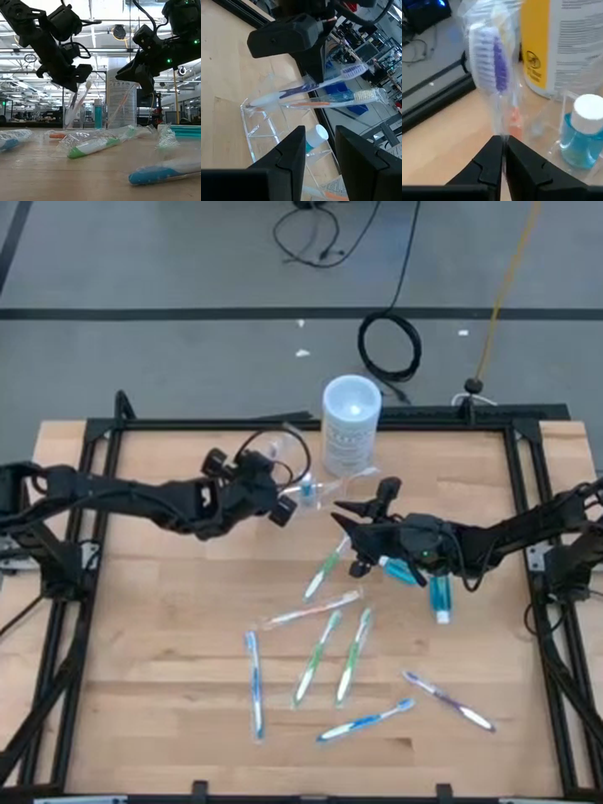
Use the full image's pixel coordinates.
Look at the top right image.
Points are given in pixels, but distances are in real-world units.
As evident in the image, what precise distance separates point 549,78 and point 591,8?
89 mm

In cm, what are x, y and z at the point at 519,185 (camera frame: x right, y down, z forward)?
(0.6, 3.3, 7.7)

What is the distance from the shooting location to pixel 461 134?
0.26 m

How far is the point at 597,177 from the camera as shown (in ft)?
0.68

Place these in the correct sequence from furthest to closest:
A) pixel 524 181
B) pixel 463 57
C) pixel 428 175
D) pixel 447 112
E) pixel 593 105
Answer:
1. pixel 463 57
2. pixel 447 112
3. pixel 428 175
4. pixel 593 105
5. pixel 524 181

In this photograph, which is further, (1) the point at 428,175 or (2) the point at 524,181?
(1) the point at 428,175

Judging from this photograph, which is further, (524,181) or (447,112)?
(447,112)

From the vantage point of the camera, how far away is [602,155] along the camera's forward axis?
0.718ft

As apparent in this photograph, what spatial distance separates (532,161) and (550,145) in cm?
16.8

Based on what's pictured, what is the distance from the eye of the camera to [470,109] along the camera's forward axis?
11.17 inches

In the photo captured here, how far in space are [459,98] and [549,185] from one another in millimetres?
254

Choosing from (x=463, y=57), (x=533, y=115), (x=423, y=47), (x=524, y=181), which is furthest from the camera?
(x=423, y=47)

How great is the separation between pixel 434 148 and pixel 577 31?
207mm

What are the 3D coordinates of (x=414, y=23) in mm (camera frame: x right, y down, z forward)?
(-917, -806, 2048)

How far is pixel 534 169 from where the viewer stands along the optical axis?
0.07m

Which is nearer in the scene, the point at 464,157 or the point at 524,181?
the point at 524,181

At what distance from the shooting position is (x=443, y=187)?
35 mm

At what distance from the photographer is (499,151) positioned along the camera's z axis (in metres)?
0.08

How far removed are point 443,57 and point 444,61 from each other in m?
0.06

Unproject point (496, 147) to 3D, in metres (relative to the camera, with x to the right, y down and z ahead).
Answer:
(-0.003, 0.020, 0.088)

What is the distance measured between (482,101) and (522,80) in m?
0.07

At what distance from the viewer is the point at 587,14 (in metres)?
0.18

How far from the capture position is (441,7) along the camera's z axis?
2.14 meters
